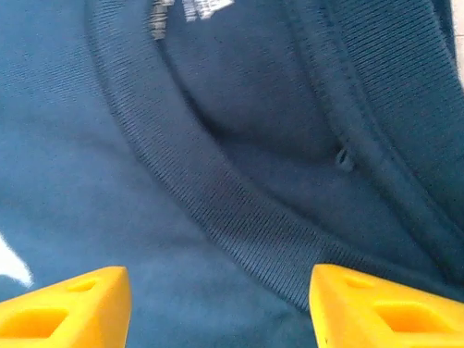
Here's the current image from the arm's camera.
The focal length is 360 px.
[request] Is the ribbed collar near (226, 202) within a radius of 1 centimeter around the gripper fingertips?
[reply] No
